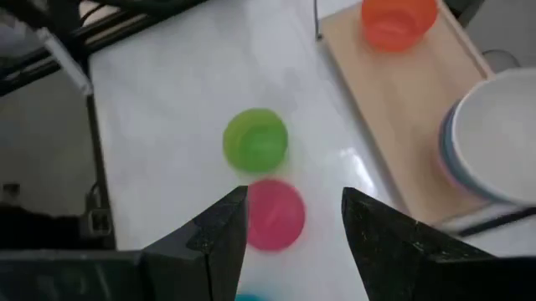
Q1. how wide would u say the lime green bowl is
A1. Roughly 0.122 m.

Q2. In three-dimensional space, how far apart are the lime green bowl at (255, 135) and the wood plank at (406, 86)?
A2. Roughly 0.271 m.

